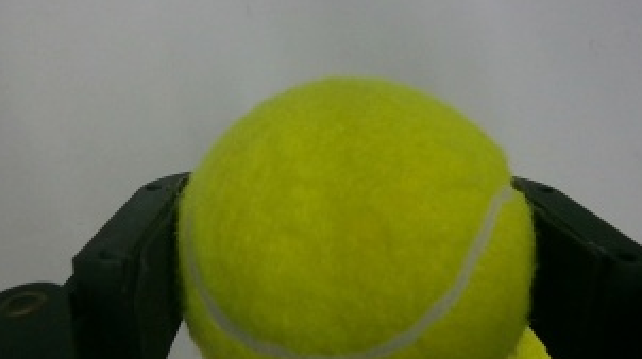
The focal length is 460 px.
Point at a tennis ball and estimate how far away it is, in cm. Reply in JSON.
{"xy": [358, 236], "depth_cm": 6.9}
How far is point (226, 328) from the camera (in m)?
0.071
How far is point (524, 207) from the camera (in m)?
0.078
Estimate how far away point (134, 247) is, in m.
0.069
